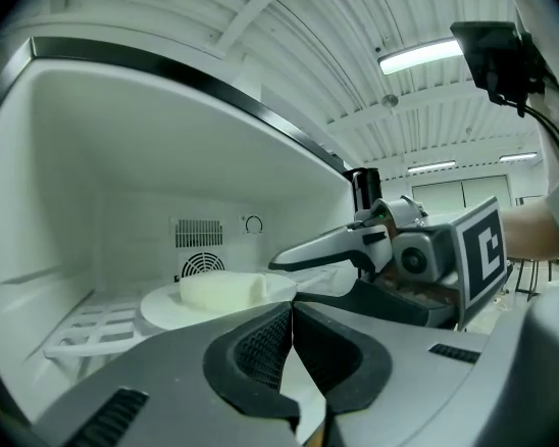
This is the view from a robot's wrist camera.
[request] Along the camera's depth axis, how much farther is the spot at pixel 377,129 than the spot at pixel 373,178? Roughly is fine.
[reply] My estimate is 2487 mm.
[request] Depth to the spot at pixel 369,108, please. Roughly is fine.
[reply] Close to 2153 mm.
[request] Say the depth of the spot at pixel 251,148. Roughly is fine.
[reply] Roughly 181 mm.
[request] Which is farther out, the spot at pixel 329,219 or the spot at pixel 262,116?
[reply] I think the spot at pixel 329,219.
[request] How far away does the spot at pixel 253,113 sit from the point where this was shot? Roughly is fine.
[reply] Roughly 140 mm from the viewpoint.
